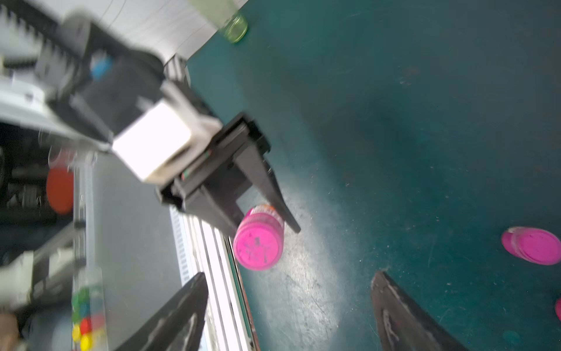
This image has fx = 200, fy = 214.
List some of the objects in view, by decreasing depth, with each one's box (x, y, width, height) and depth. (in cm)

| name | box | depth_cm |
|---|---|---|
| red round object | [80, 317, 12, 18] | 49.8 |
| green glass bottle | [190, 0, 58, 43] | 43.7 |

